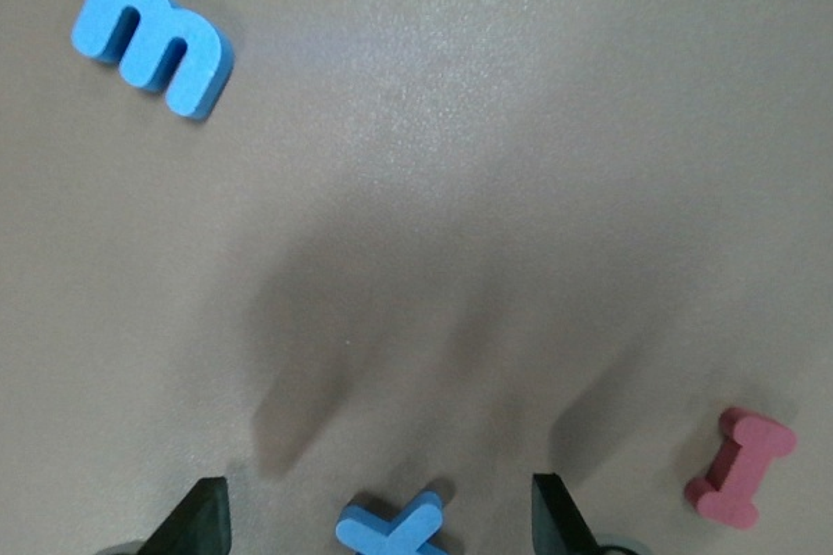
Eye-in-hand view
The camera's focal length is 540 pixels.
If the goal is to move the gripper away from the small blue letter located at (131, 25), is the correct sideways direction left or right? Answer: Right.
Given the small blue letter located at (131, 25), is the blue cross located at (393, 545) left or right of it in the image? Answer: Right.
